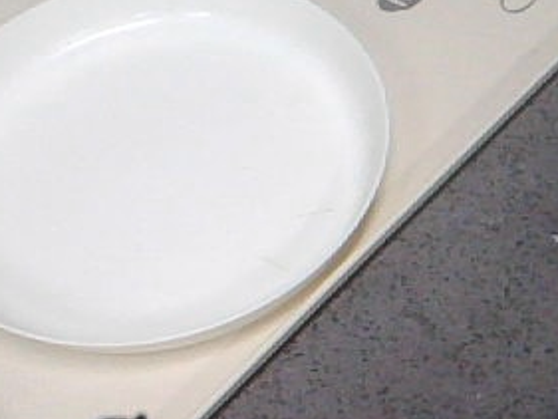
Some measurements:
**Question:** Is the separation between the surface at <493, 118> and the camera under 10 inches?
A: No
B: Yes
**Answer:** A

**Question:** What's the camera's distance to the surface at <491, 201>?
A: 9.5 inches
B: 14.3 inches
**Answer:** B

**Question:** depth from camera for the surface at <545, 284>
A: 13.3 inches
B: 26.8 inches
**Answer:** A

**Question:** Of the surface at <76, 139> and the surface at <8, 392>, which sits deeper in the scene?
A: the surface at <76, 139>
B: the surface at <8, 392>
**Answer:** A

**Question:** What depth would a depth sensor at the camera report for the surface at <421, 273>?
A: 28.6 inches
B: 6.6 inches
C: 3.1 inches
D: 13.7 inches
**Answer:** D

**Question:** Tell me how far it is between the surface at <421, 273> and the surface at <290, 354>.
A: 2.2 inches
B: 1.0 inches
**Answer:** A

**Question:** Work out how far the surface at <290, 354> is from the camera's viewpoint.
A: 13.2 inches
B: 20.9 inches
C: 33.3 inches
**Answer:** A

